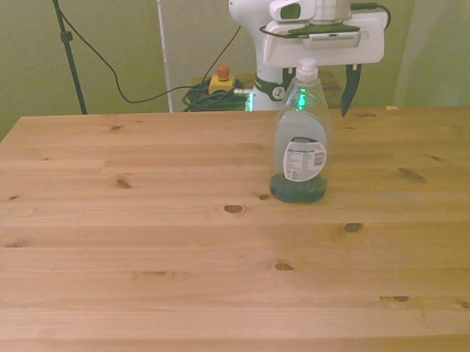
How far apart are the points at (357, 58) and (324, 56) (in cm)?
5.4
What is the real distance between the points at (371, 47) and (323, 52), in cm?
7.8
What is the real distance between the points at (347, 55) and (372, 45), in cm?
4.2
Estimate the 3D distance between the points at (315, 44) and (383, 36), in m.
0.108
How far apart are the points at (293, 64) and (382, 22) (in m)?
0.151
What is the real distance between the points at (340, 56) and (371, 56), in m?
0.050
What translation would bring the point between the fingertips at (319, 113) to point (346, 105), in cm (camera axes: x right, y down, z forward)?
4.1, -1.4, -2.1
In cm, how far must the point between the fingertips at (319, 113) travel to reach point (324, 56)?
11.2
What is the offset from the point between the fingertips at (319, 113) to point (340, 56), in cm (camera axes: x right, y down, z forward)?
1.8, -8.9, -6.7
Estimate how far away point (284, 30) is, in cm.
68.5
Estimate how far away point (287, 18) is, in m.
0.671
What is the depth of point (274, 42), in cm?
70.0
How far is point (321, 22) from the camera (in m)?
0.664
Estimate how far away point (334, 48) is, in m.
0.705
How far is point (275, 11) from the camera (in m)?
0.674
